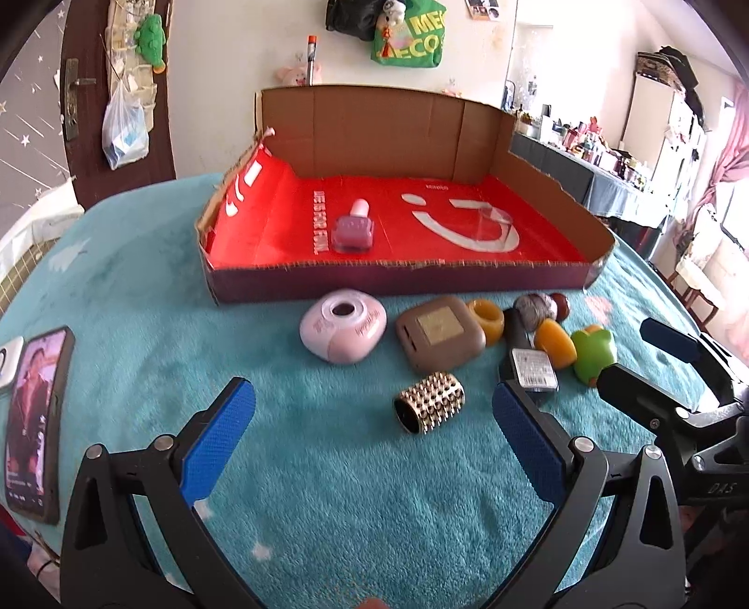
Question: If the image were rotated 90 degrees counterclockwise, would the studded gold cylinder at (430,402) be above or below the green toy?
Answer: Below.

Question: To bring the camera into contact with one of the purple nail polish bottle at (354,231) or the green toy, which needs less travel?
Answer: The green toy.

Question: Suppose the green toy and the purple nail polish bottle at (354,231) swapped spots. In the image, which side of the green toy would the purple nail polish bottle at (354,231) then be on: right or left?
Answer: Right.

